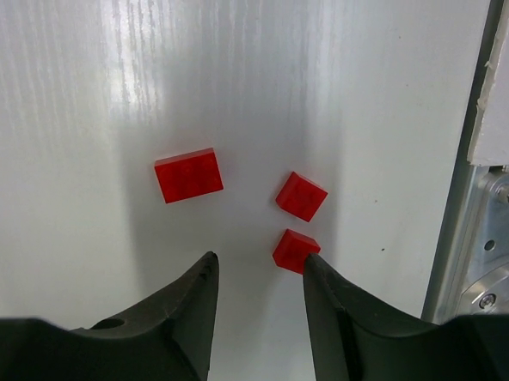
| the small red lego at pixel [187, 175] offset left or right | 3 centimetres to the left. |
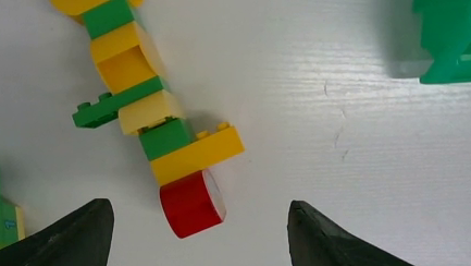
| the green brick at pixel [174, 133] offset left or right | 2 centimetres to the left. |
